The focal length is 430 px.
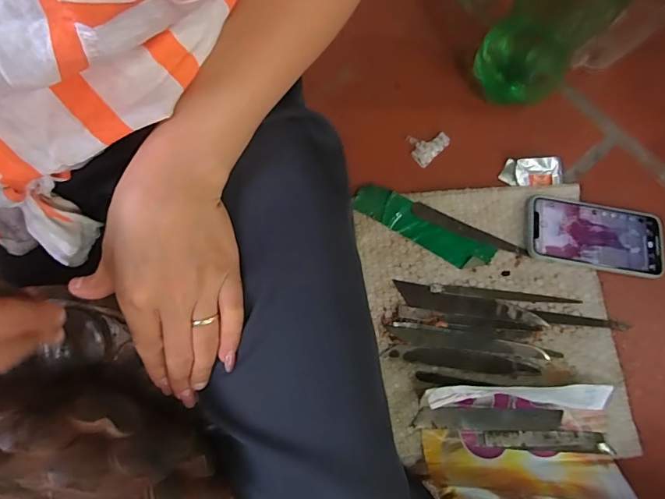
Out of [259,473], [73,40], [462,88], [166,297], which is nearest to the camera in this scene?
[73,40]

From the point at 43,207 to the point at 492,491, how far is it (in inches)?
17.17

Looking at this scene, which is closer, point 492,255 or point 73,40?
point 73,40

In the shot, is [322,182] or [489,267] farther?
[489,267]

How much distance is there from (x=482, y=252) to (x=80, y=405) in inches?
16.60

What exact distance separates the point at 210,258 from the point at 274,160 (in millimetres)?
78

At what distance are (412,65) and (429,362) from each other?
38.4 cm

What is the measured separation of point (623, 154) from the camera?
1.848 feet

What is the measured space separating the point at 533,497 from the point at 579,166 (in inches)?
15.12

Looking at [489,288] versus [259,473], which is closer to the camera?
[259,473]

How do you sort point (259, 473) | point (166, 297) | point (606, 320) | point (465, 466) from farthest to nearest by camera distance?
point (606, 320)
point (465, 466)
point (259, 473)
point (166, 297)

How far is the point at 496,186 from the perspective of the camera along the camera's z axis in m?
0.533

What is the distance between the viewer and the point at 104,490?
223 mm

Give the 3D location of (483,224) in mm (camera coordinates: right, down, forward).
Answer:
(178, -30, 518)

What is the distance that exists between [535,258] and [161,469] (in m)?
0.437

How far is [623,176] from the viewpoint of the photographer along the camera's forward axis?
0.561 m

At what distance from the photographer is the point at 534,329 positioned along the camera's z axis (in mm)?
487

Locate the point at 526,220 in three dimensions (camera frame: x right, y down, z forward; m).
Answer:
(0.229, -0.035, 0.522)

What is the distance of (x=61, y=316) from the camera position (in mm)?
244

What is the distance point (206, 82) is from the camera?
25.9 centimetres

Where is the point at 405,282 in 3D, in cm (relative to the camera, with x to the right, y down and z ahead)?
(8.2, 3.7, 49.6)

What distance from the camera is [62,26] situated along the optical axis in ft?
0.566

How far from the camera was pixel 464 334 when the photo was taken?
1.576 feet
